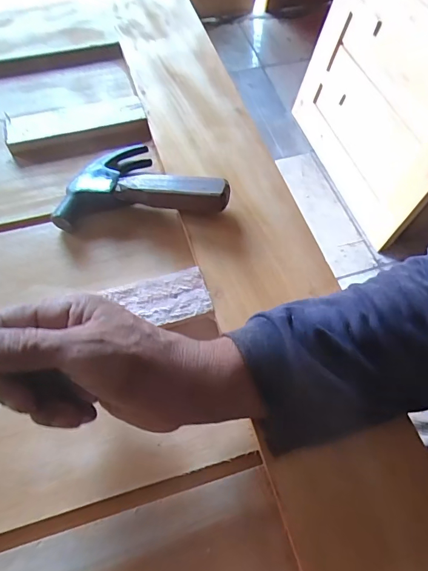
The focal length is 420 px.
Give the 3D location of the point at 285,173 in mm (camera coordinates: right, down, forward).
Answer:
(295, -462, 1714)

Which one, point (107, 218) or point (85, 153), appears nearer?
point (107, 218)

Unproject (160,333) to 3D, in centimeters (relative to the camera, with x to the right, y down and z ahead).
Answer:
(-3.3, 2.9, 25.7)

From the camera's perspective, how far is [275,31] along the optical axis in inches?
82.66

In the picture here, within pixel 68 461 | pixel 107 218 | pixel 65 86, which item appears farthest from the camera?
pixel 65 86

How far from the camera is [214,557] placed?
0.276 m

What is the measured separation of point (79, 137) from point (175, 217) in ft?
0.487

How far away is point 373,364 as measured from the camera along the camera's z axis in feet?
0.878

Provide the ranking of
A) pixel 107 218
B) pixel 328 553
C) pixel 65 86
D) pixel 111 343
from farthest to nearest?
1. pixel 65 86
2. pixel 107 218
3. pixel 328 553
4. pixel 111 343

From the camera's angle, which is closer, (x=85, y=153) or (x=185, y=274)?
(x=185, y=274)

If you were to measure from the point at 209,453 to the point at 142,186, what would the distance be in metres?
0.240

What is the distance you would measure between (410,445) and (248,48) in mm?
2189

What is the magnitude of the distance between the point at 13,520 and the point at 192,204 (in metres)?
0.282

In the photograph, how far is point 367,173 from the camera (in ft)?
4.896

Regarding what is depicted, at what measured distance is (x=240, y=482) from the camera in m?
0.298

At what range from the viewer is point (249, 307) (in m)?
0.354

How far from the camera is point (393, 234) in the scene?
56.54 inches

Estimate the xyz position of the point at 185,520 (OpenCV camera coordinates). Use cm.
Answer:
(-1.9, 16.2, 28.6)

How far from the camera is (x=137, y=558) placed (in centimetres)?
27.4

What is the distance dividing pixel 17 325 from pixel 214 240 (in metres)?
0.194

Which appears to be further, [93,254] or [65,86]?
[65,86]

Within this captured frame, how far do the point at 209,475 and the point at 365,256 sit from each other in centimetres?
135.4

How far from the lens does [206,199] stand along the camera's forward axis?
1.248ft
